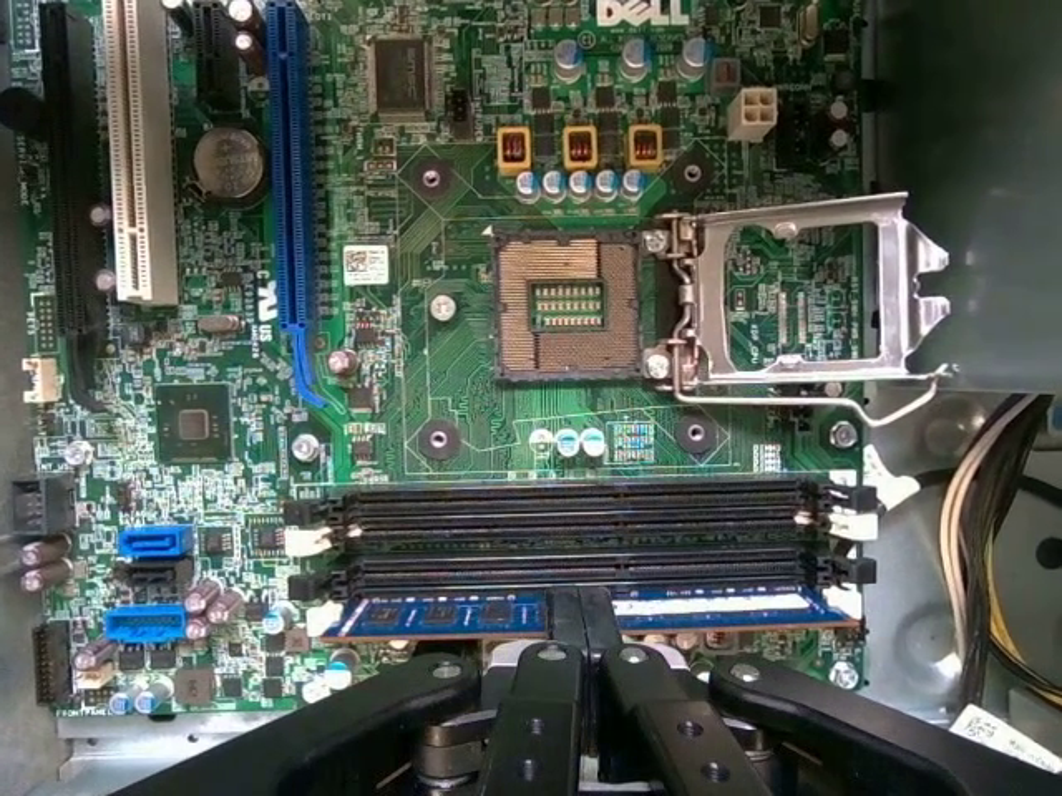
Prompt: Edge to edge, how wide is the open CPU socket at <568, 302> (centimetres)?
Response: Around 4.0cm across.

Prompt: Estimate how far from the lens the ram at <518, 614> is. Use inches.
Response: About 6.9in.

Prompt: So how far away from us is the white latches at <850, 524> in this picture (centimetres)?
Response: 17.7cm, roughly.

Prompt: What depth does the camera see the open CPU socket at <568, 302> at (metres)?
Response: Its depth is about 0.190m.

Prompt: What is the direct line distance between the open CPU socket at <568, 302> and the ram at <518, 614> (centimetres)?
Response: 8.8cm or so.

